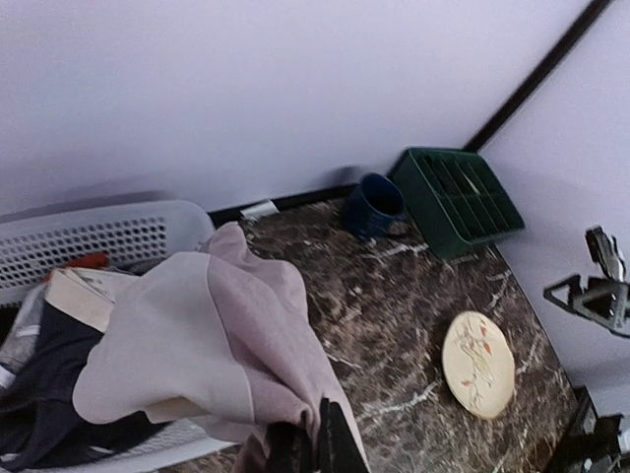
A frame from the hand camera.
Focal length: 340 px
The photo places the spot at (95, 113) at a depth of 265 mm.
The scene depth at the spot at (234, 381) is 88 mm.
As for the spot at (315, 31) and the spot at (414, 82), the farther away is the spot at (414, 82).
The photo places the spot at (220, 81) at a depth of 315 mm.
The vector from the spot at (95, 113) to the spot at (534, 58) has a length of 805 mm.
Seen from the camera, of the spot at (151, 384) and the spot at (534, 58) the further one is the spot at (534, 58).
